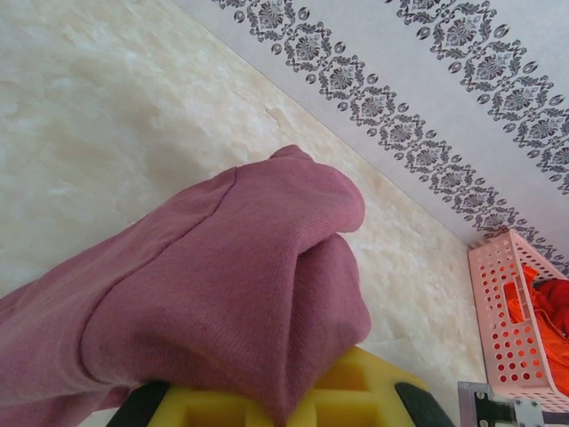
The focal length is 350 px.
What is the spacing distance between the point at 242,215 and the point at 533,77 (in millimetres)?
474

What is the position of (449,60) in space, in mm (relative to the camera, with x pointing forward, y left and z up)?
(418, -206, 189)

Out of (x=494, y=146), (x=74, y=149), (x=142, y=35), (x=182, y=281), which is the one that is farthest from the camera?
(x=494, y=146)

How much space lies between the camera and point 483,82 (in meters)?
0.427

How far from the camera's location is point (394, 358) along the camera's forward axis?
39.6cm

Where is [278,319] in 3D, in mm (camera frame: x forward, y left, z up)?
(68, 0, -20)

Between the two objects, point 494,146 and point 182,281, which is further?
point 494,146

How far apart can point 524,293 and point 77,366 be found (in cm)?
57.6

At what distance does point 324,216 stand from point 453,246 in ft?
1.942

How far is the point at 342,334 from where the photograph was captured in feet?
0.248

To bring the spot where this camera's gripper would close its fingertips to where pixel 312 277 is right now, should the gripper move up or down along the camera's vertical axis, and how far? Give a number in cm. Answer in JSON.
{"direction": "up", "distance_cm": 2.0}

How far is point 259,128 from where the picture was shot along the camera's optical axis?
430mm

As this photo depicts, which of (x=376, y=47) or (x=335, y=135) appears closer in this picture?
(x=376, y=47)

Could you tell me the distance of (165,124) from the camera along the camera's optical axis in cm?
34.8

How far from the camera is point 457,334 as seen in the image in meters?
0.495

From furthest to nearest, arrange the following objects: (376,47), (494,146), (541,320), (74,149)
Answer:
(541,320), (494,146), (376,47), (74,149)

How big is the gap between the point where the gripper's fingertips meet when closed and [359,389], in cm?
3.0

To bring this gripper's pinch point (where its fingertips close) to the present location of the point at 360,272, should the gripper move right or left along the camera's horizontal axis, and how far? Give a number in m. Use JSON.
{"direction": "right", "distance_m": 0.099}

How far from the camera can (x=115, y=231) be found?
0.889ft

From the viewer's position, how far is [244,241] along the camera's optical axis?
8.3 cm

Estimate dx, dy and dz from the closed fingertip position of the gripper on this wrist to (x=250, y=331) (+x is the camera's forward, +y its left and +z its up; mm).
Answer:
(-27, 6, 12)

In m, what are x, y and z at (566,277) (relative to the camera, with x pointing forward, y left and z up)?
(0.642, -0.535, -0.112)

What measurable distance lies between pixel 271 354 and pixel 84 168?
0.272 m

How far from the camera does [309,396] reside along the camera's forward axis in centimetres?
6.0

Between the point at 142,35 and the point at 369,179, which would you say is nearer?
the point at 142,35

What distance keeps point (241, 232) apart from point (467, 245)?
0.657m

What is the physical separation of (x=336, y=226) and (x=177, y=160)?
271 mm
